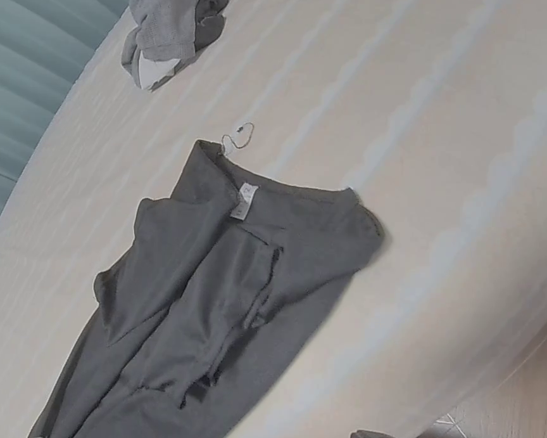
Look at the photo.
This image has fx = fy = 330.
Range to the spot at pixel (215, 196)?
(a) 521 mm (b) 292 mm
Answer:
(b)
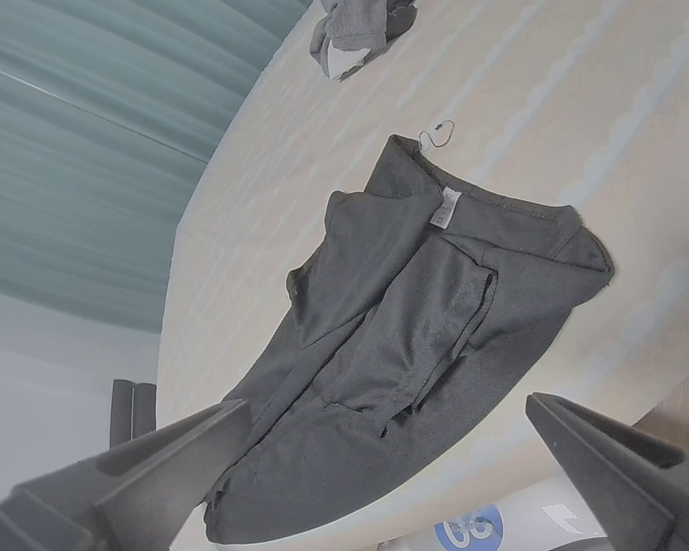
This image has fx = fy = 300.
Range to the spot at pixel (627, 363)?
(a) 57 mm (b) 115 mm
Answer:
(b)
